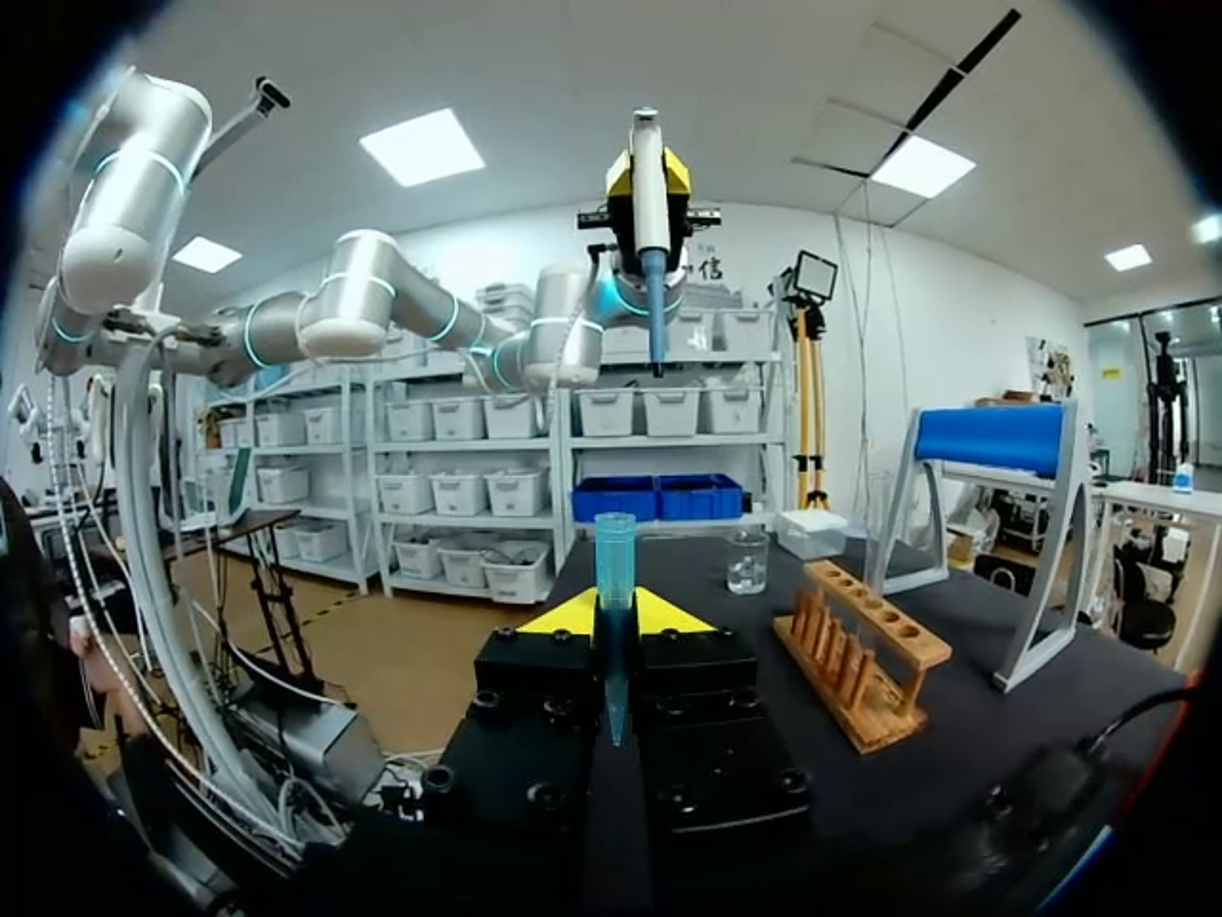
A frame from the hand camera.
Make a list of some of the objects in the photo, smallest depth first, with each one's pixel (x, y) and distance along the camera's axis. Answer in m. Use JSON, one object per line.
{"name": "wooden test tube rack", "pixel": [873, 711], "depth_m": 0.229}
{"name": "white storage bin", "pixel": [514, 570], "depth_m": 1.913}
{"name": "white storage bin", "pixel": [667, 411], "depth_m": 1.921}
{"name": "blue plastic crate", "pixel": [695, 495], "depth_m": 1.928}
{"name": "white storage bin", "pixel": [728, 411], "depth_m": 1.928}
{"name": "white storage bin", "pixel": [604, 413], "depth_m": 1.959}
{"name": "blue plastic crate", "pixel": [636, 495], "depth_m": 1.962}
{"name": "white storage bin", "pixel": [743, 331], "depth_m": 1.971}
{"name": "white storage bin", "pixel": [690, 333], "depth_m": 2.002}
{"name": "white metal shelf", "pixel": [543, 520], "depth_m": 2.047}
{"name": "white storage bin", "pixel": [403, 493], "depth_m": 2.059}
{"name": "white storage bin", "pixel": [506, 417], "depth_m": 2.069}
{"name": "white storage bin", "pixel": [516, 493], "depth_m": 2.075}
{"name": "white storage bin", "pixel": [459, 491], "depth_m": 2.078}
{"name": "white storage bin", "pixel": [459, 419], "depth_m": 2.096}
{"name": "white storage bin", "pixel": [411, 421], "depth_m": 2.100}
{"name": "white storage bin", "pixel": [272, 428], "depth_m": 2.113}
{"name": "white storage bin", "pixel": [419, 558], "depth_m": 2.140}
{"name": "white storage bin", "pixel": [285, 484], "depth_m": 2.209}
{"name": "white storage bin", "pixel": [321, 543], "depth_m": 2.216}

